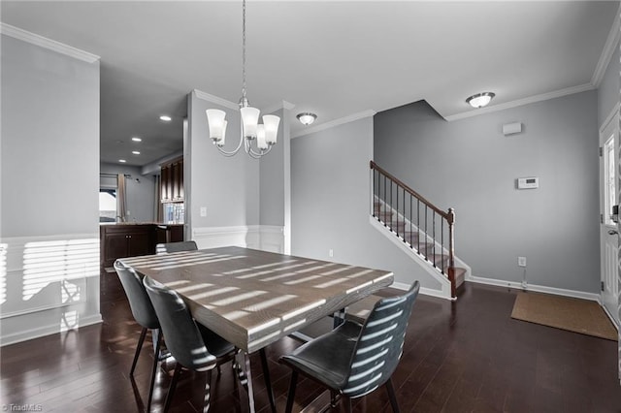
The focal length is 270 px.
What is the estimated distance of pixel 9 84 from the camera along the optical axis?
2381mm

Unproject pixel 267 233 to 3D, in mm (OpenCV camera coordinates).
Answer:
(-659, 407, 4172)

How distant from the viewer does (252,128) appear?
203cm

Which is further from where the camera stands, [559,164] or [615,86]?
[559,164]

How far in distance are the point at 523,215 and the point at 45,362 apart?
18.0 ft

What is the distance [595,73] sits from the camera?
3152 millimetres

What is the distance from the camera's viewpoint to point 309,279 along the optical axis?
159 cm

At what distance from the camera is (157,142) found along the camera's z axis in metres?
6.21

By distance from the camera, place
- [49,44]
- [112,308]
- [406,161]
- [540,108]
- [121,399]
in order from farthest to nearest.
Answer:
[406,161] → [540,108] → [112,308] → [49,44] → [121,399]

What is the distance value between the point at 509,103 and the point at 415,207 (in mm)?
2108

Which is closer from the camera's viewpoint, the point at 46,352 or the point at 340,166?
the point at 46,352

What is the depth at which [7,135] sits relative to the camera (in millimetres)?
2355

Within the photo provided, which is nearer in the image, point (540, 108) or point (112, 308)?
point (112, 308)

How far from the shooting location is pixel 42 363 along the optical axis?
2035 mm

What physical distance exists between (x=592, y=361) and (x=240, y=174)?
13.6 feet

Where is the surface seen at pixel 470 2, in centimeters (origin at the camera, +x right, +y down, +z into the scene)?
(123, -157, 210)

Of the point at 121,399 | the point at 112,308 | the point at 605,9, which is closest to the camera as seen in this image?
the point at 121,399

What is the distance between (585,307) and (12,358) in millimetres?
5560

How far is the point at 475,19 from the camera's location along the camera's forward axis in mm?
2279

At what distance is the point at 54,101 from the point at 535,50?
4695mm

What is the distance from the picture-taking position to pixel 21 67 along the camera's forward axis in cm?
244

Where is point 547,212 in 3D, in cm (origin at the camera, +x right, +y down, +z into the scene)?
(325, 9, 374)

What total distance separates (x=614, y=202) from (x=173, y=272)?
4.29 m
